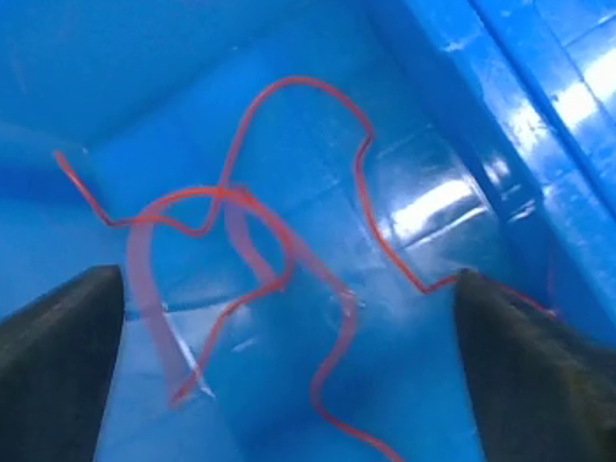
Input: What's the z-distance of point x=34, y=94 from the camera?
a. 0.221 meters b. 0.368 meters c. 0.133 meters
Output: a
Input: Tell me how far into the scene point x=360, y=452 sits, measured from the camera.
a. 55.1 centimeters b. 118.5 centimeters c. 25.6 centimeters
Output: c
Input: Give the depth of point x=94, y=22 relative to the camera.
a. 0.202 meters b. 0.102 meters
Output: a
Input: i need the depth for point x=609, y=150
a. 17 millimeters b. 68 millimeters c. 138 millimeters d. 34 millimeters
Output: c
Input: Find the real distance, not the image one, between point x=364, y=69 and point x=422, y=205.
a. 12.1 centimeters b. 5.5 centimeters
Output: b
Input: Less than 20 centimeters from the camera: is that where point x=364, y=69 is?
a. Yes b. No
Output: b
